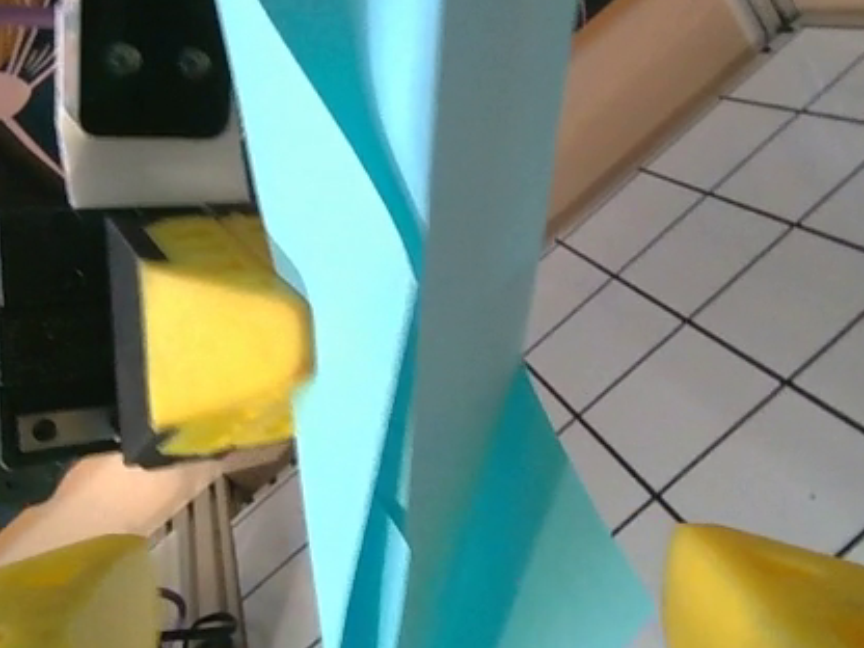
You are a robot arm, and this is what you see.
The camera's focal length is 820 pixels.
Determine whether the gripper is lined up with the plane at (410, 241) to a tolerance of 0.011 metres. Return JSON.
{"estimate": false}

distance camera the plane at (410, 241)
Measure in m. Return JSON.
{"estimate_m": 0.118}

